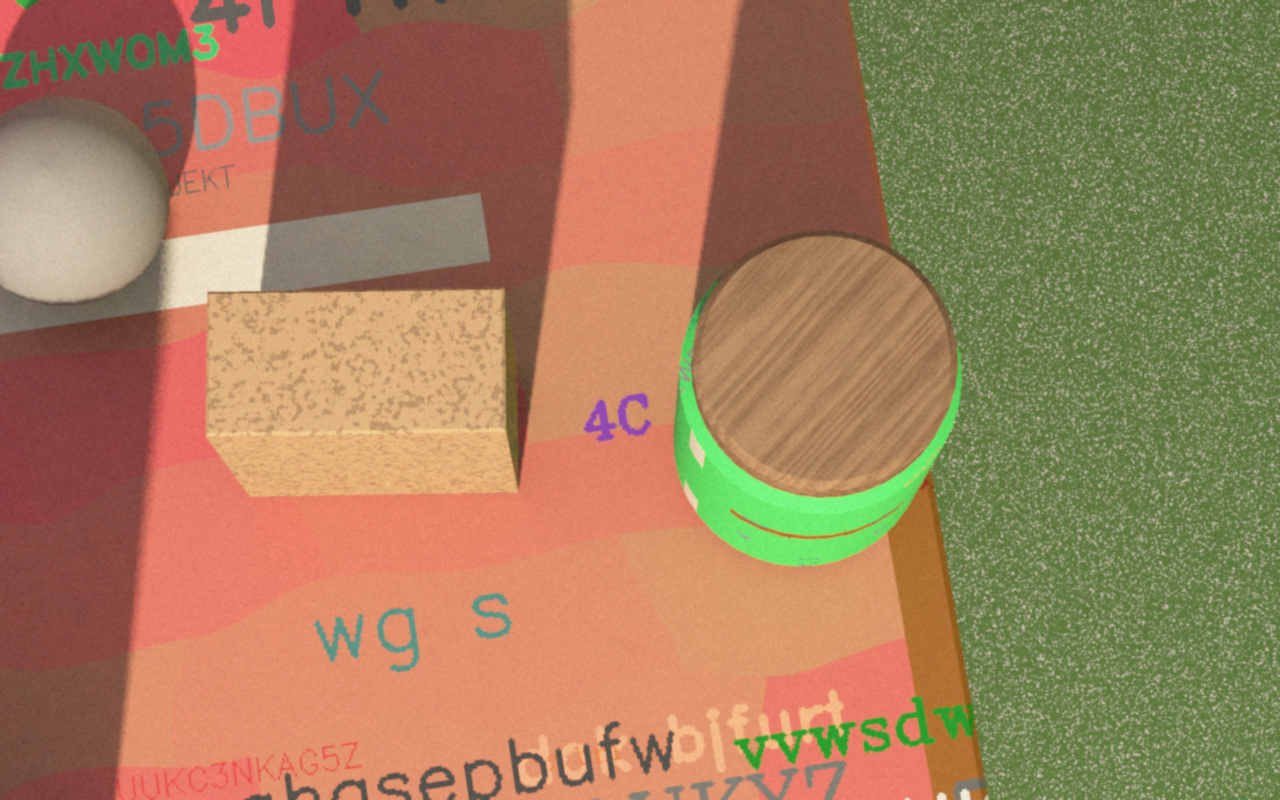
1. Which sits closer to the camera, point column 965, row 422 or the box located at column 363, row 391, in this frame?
The box located at column 363, row 391.
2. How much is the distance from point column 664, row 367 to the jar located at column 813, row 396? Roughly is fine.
13 cm.
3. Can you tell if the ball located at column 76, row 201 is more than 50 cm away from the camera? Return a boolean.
True
